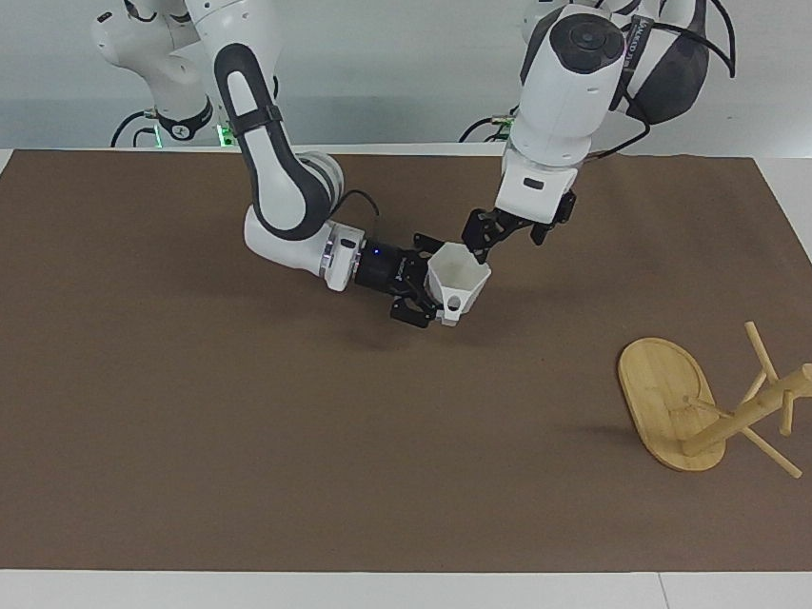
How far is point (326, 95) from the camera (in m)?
1.890
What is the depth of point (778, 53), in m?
1.815
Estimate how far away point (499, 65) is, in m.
1.823
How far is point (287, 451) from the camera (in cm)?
87.2
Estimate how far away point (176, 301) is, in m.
1.019
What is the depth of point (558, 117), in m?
0.574
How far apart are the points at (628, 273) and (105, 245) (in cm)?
96.7
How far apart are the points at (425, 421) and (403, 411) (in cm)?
3.8
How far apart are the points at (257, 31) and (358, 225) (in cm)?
46.0
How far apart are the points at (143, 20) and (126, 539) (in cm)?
85.9
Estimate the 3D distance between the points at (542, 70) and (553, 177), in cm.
12.2
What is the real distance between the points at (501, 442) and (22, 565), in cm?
68.2
